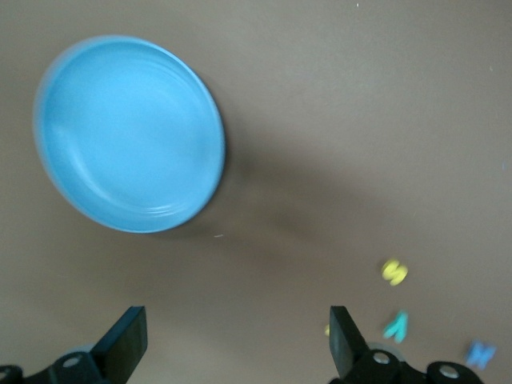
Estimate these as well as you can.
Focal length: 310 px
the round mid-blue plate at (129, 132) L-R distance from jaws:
13 cm to the left
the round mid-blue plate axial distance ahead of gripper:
18 cm
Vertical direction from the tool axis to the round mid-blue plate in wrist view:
Up
